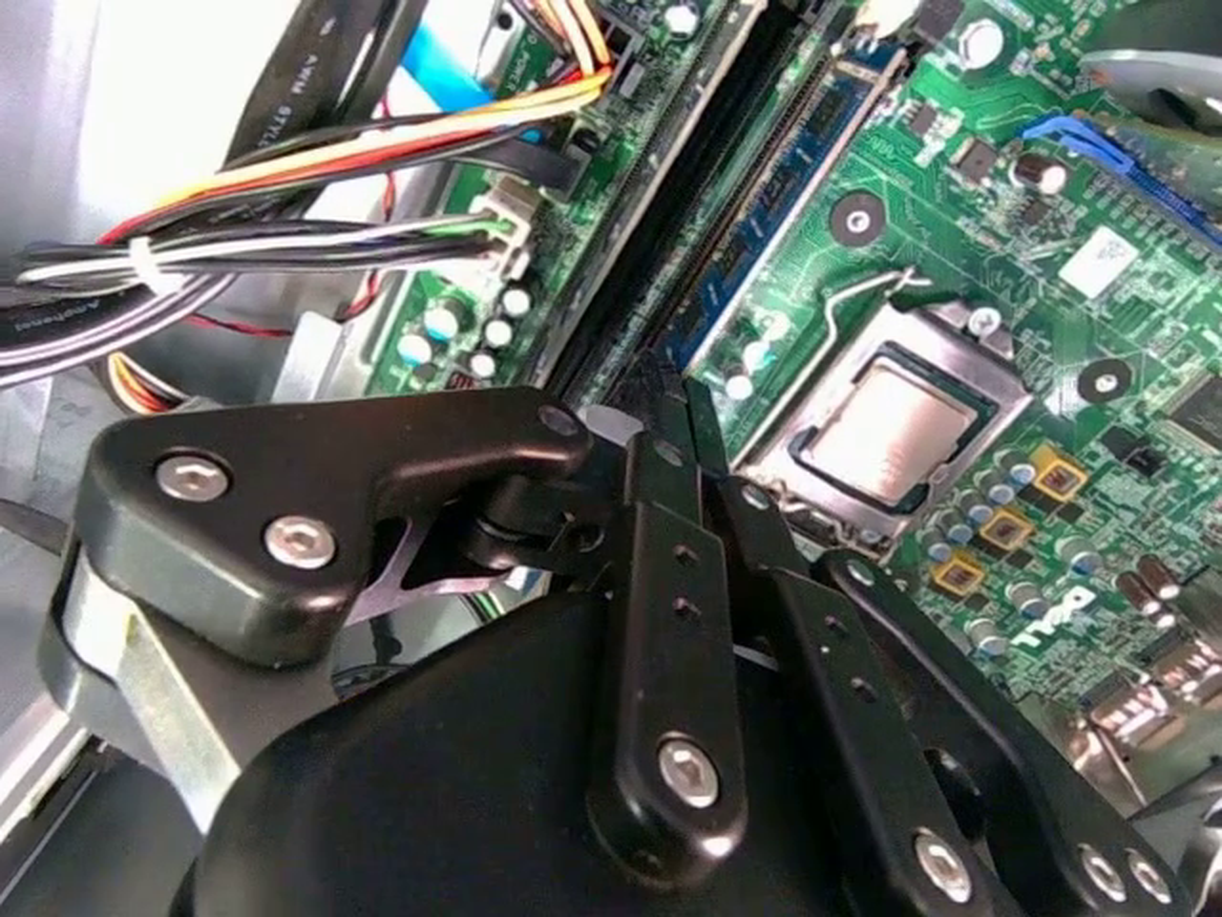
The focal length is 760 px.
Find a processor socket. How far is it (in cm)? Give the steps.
Location: (871, 444)
Edge pixels: (808, 507), (966, 333)
Span in the image = sqrt((966 - 808)^2 + (507 - 333)^2) = 235 px
True span: about 5.7 cm
Distance = focal length * true span / span in the image = 760 * 5.7 / 235 = 18.4 cm
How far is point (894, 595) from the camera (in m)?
0.123
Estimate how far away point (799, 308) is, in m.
0.175
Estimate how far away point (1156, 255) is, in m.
0.165
